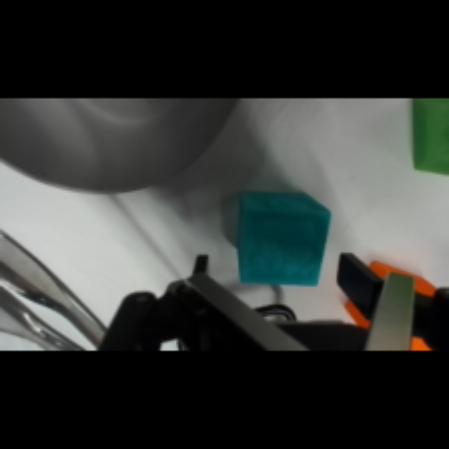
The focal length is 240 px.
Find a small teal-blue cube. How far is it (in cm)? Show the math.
Position in the image: (283, 239)
Edges: (238, 236), (324, 240)
Size in pixels = sqrt((324 - 238)**2 + (240 - 236)**2) = 86 px
Physical size ~ 5.7 cm
Distance = focal length * physical size / size in pixels = 240 * 5.7 / 86 = 15.9 cm
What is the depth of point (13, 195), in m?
0.203
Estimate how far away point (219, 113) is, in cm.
13.8
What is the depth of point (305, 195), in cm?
19.7
